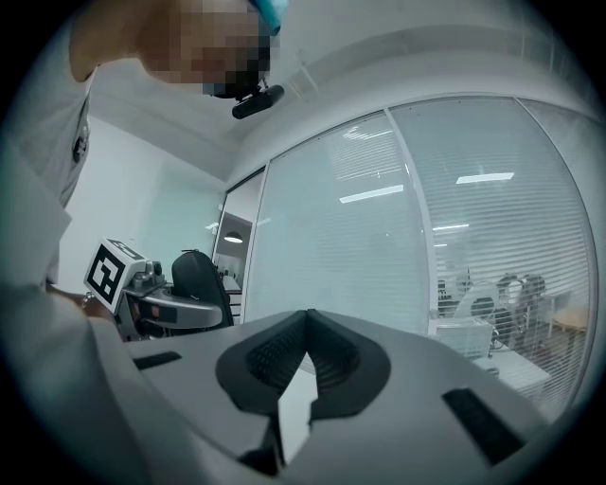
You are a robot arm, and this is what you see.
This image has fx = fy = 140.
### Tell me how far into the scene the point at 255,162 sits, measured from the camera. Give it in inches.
55.8 in

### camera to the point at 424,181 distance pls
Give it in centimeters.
49.2 cm

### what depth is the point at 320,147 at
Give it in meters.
0.918 m

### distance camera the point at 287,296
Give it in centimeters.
77.7 cm

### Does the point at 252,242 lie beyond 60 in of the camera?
No

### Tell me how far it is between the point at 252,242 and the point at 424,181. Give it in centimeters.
113.3 cm

